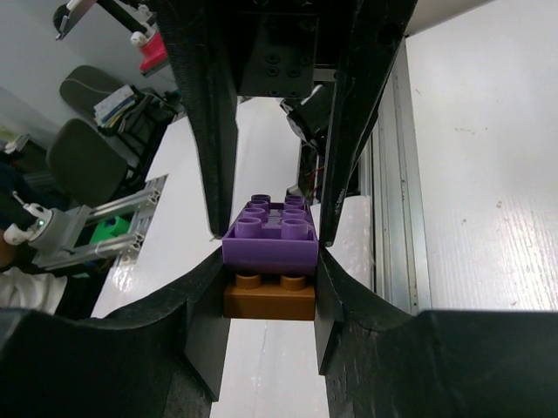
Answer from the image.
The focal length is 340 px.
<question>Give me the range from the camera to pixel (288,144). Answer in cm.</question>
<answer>about 64.5 cm</answer>
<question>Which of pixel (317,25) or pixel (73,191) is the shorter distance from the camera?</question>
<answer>pixel (317,25)</answer>
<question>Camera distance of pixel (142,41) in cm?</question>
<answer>about 129.1 cm</answer>
